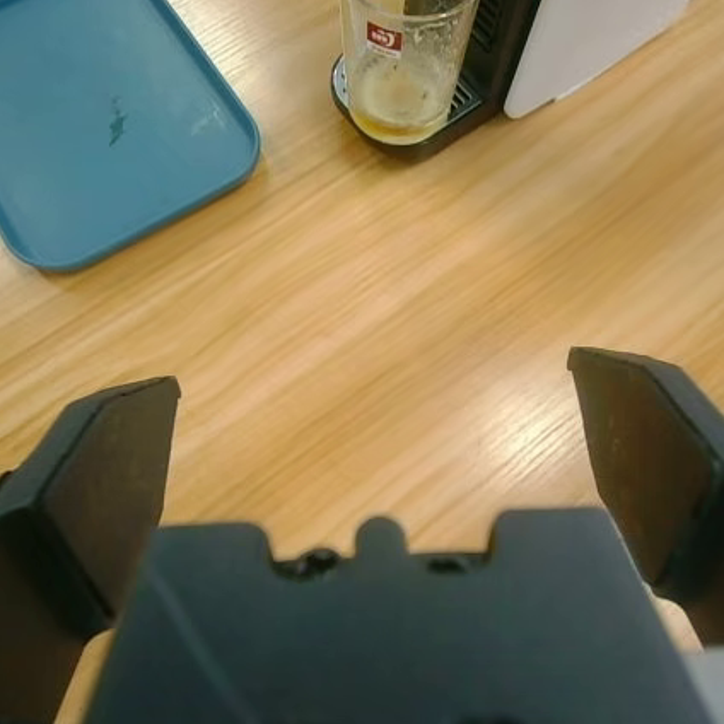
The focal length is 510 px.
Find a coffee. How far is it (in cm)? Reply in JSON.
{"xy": [402, 101], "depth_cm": 28.5}
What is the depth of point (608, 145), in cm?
35.2
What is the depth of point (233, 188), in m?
0.330
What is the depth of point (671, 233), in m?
0.340
